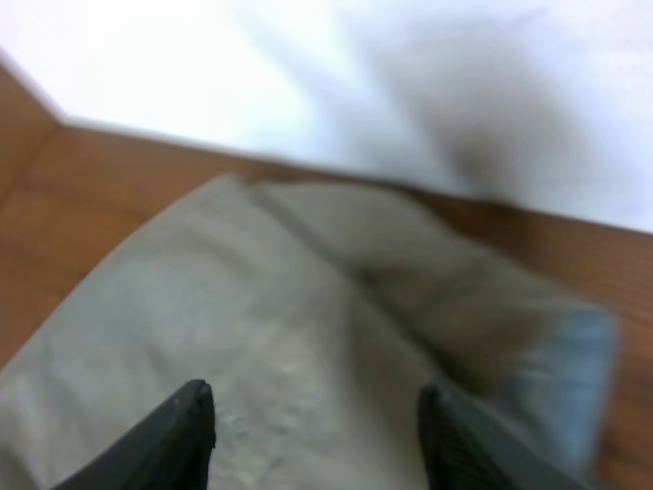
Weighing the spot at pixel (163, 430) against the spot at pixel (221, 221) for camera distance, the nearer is the spot at pixel (163, 430).
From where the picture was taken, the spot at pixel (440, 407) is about 80 mm away.
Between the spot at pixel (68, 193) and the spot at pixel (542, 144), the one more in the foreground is the spot at pixel (542, 144).
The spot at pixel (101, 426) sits 209 mm from the camera.
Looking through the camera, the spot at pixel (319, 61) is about 255 mm away.
